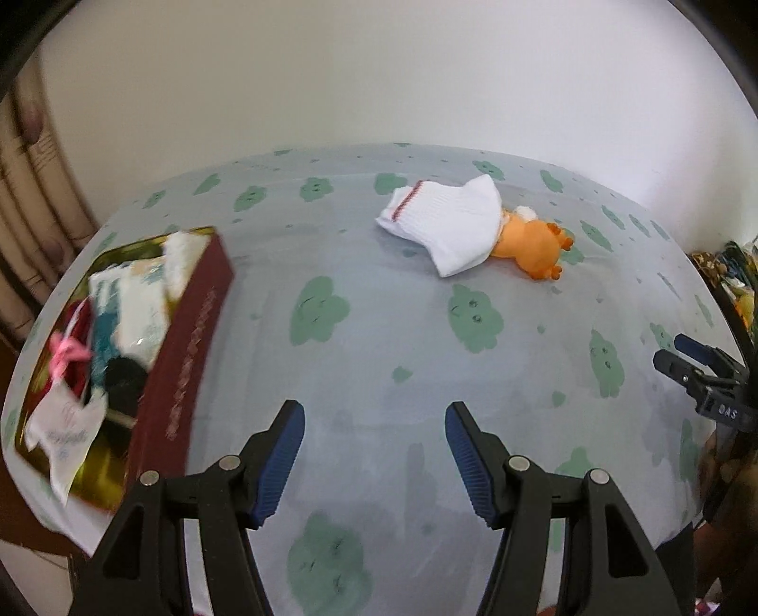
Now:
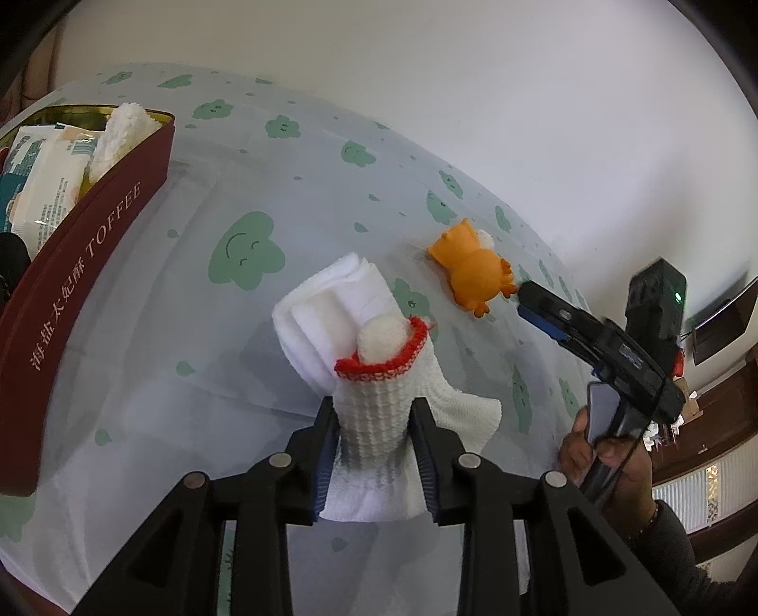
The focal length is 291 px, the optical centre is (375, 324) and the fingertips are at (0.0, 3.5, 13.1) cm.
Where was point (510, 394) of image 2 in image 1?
[589, 362]
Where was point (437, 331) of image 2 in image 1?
[502, 322]
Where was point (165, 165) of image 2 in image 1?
[227, 266]
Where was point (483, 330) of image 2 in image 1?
[553, 304]
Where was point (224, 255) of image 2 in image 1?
[299, 320]
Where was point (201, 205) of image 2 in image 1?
[269, 285]
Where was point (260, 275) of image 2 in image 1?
[331, 326]
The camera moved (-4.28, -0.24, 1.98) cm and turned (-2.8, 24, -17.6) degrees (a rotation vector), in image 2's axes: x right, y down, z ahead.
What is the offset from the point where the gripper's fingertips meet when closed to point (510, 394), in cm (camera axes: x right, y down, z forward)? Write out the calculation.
Same point in image 1: (589, 362)
Lens distortion: too large to triangulate
Estimated depth ~ 22.8 cm
Right of the camera ~ 11.8 cm
Down from the camera ~ 6.0 cm
Offset = (right, down, depth) - fingertips = (11.8, 6.0, 22.8) - (0.0, 3.5, 13.1) = (11.8, 2.5, 9.7) cm
Between the fingers? no
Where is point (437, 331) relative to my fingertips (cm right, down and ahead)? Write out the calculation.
Same point in image 1: (502, 322)
Lens distortion: too large to triangulate
Estimated depth ~ 21.7 cm
Right of the camera = (x - centre x) * depth / focal length = (437 - 375) * 21.7 / 291 = 4.6 cm
Down from the camera = (y - centre y) * depth / focal length = (331 - 324) * 21.7 / 291 = 0.5 cm
Offset = (right, down, depth) - fingertips = (4.6, 0.5, 21.7) - (0.0, 3.5, 13.1) = (4.6, -3.0, 8.6) cm
Between the fingers? no
